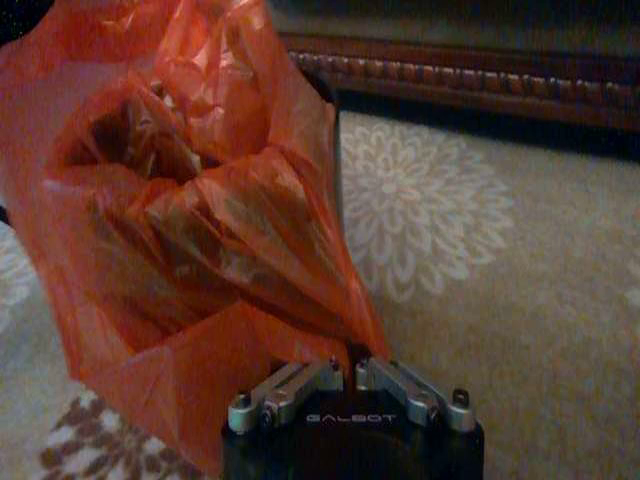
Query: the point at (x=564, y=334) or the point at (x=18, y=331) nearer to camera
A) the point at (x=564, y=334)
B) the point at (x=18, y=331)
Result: A)
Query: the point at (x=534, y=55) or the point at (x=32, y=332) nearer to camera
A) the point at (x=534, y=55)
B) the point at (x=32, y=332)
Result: B)
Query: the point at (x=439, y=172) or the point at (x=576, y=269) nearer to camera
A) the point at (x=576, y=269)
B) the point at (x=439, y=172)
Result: A)
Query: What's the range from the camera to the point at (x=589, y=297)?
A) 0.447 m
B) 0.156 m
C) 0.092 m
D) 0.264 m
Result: A)
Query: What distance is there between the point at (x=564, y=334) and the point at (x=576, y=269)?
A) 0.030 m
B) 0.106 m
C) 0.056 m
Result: B)
